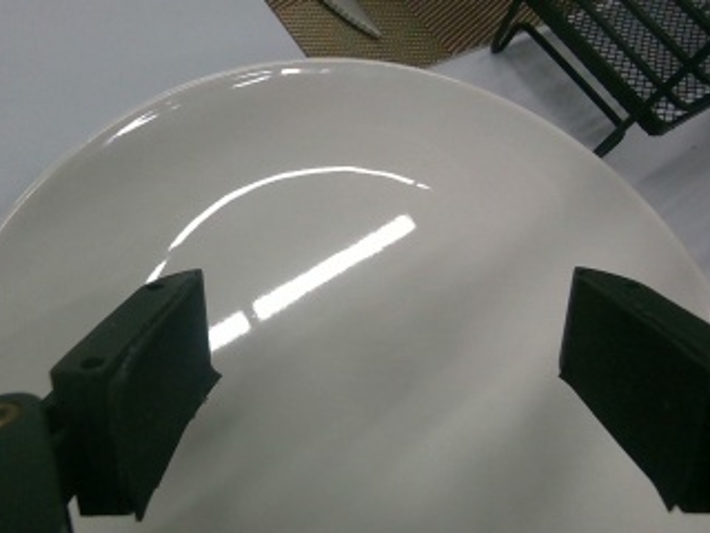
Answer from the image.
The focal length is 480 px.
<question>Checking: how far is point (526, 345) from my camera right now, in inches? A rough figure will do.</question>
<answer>approx. 6 inches</answer>
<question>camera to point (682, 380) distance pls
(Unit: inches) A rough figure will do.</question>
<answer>approx. 3 inches</answer>
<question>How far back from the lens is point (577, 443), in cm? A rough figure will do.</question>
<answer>approx. 14 centimetres</answer>
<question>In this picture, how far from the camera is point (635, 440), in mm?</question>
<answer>approx. 80 millimetres</answer>
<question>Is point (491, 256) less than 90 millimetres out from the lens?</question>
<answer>no</answer>
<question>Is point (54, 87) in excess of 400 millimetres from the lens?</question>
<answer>no</answer>
